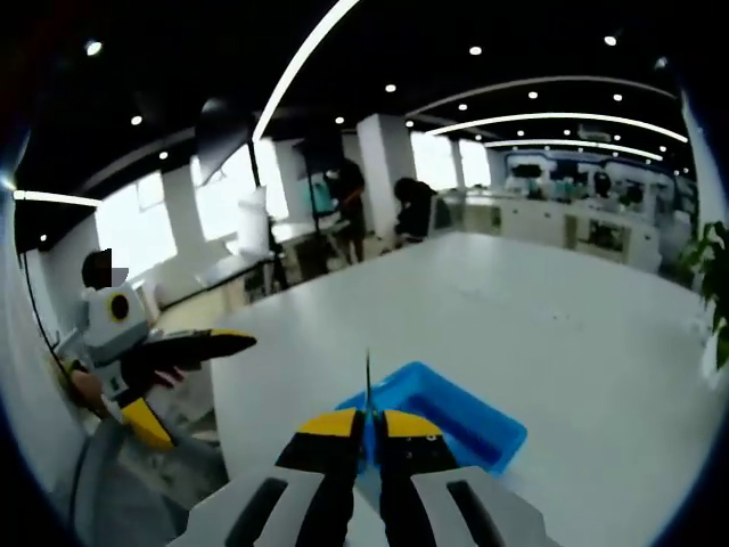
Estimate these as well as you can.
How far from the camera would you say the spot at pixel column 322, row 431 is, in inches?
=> 3.1in
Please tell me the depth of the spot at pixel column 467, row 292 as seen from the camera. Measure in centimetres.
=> 55.3cm
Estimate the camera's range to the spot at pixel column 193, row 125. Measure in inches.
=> 77.5in
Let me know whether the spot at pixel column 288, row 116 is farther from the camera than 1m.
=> yes
